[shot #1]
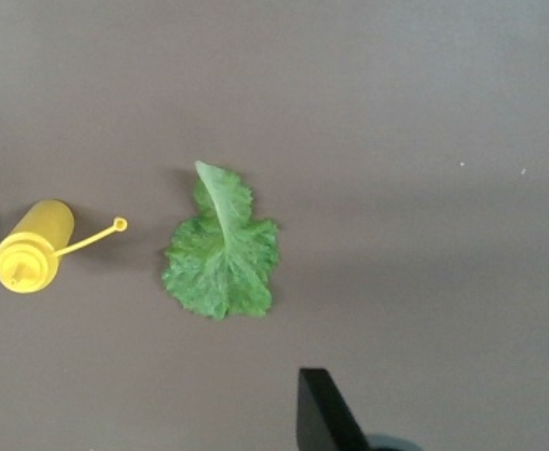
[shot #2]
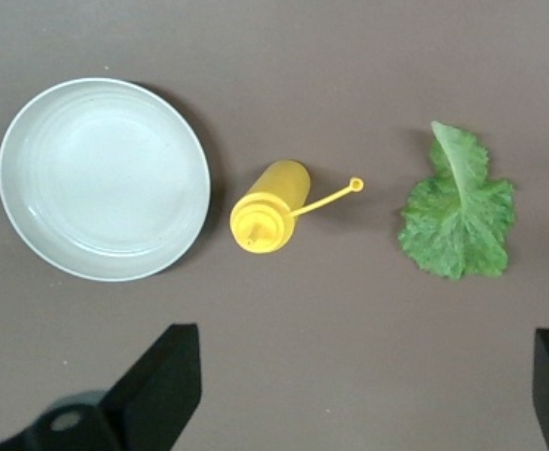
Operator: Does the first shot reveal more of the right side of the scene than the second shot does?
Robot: Yes
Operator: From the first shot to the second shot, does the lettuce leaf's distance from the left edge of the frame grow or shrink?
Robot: Grow
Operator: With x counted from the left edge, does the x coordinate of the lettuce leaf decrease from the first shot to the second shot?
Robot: No
